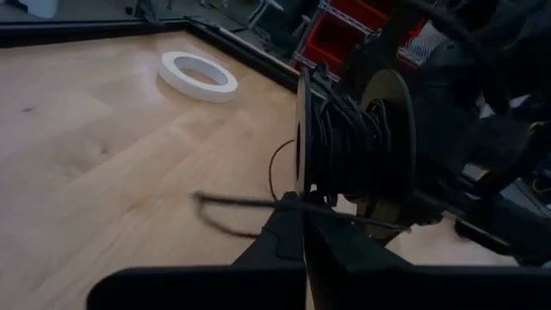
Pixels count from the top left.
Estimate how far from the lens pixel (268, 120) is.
That's 42.7 centimeters.

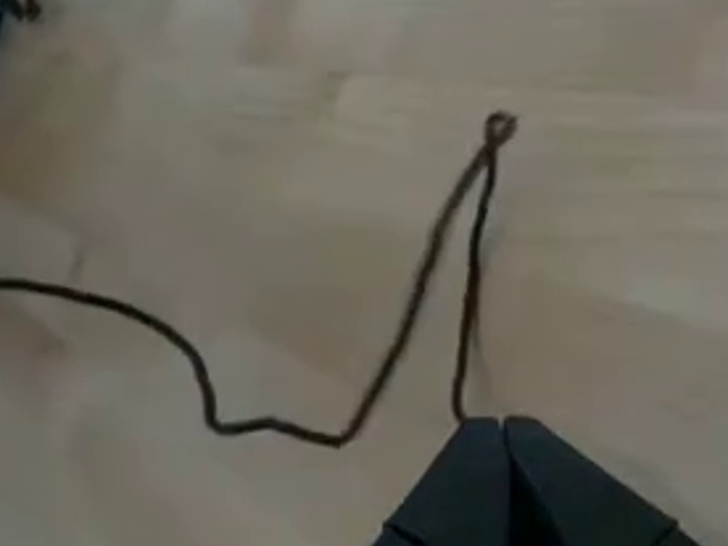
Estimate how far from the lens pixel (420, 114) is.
That's 23.3 centimeters.

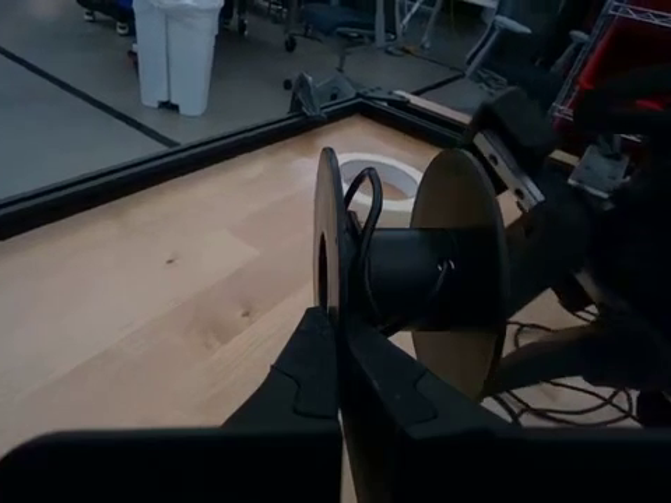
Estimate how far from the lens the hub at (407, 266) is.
That's 12.3 centimeters.

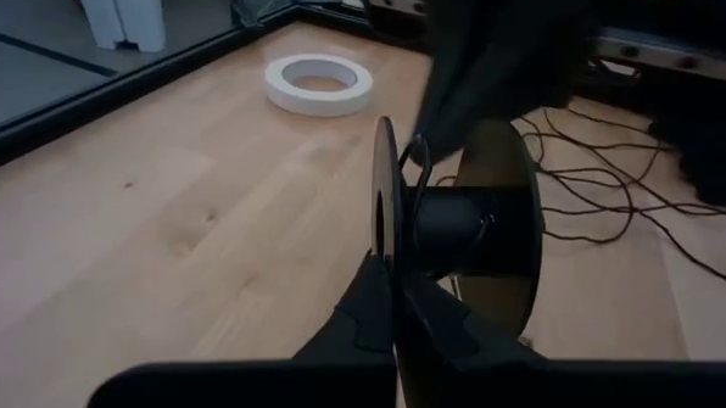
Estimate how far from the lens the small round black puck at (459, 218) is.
That's 12.1 centimeters.

